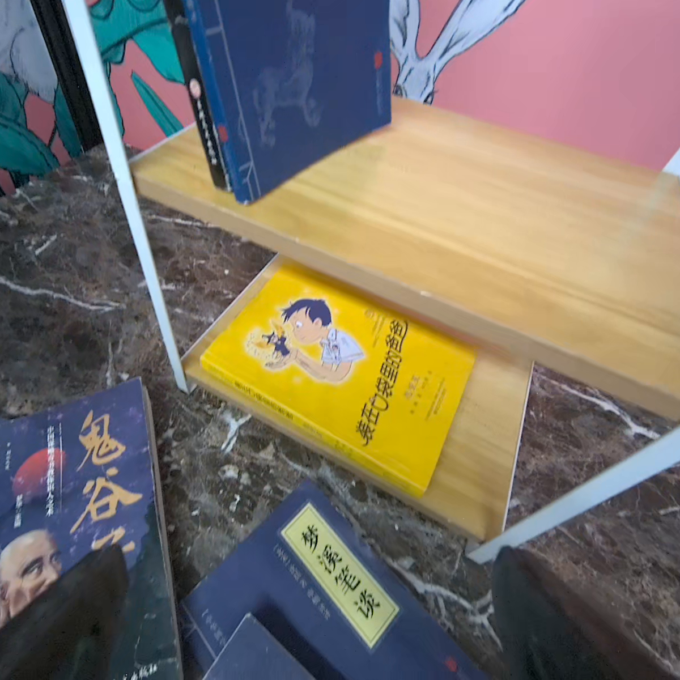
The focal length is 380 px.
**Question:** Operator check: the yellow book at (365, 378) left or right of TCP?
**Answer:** right

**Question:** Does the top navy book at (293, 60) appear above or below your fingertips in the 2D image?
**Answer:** above

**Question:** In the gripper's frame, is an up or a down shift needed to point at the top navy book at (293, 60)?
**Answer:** up

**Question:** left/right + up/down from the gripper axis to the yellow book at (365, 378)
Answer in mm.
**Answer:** right by 55 mm and down by 80 mm

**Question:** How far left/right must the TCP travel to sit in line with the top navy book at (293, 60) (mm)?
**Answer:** left by 3 mm

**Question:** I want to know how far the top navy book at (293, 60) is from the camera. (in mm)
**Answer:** 184 mm

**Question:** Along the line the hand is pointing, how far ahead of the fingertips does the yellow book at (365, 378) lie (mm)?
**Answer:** 223 mm

